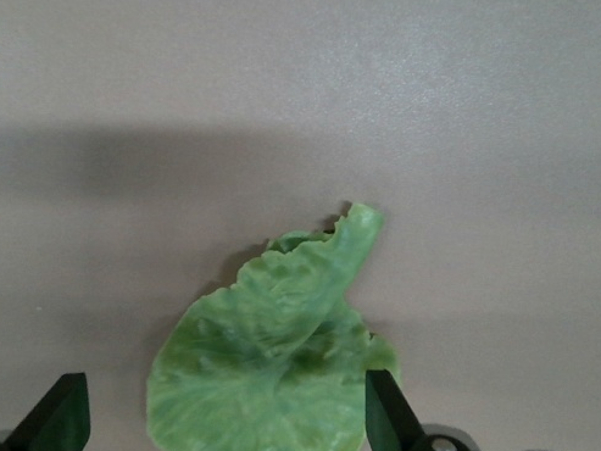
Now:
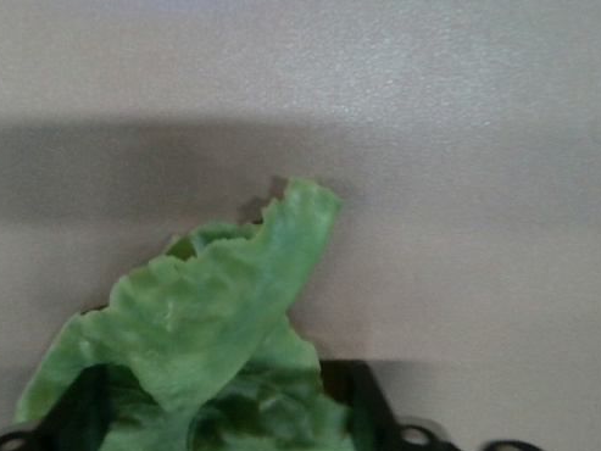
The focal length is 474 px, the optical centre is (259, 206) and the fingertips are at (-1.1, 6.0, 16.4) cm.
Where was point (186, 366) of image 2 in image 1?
[281, 324]
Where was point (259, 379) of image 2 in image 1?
[324, 337]
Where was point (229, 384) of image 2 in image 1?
[307, 342]
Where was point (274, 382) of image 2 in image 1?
[336, 339]
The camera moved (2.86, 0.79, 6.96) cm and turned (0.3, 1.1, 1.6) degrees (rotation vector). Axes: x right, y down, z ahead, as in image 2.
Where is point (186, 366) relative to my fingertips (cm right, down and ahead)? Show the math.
In image 1: (281, 324)
Lens distortion: small
Corrected for the turn = (281, 324) rotated by (-0.3, -1.1, -1.6) degrees = (275, 326)
Parallax in x = 275 - 186 = 89 px
Pixels from centre = 275 - 259 = 16 px
Depth = (focal length × move right - pixels from centre × move ahead) / parallax = (474 × 2.86 - 16 × 6.96) / 89 = (1355.64 - 111.36) / 89 = 1244.28 / 89 = 14.0 cm
Right of the camera = (x - centre x) × depth / focal length = (186 - 259) × 14.0 / 474 = -2.2 cm
Down from the camera = (y - centre y) × depth / focal length = (366 - 206) × 14.0 / 474 = 4.7 cm
Offset = (right, down, depth) - fingertips = (-2.2, 4.7, 14.0) - (-1.1, 6.0, 16.4) = (-1.1, -1.3, -2.4) cm
Between the fingers? maybe
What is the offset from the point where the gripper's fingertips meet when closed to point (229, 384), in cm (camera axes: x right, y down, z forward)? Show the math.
In image 1: (307, 342)
Lens distortion: small
Corrected for the turn = (307, 342) rotated by (-0.3, -1.1, -1.6) degrees = (302, 343)
Parallax in x = 302 - 229 = 73 px
Pixels from centre = 302 - 259 = 43 px
Depth = (focal length × move right - pixels from centre × move ahead) / parallax = (474 × 2.86 - 43 × 6.96) / 73 = (1355.64 - 299.28) / 73 = 1056.36 / 73 = 14.5 cm
Right of the camera = (x - centre x) × depth / focal length = (229 - 259) × 14.5 / 474 = -0.9 cm
Down from the camera = (y - centre y) × depth / focal length = (384 - 206) × 14.5 / 474 = 5.4 cm
Offset = (right, down, depth) - fingertips = (-0.9, 5.4, 14.5) - (-1.1, 6.0, 16.4) = (0.2, -0.6, -1.9) cm
Between the fingers? yes
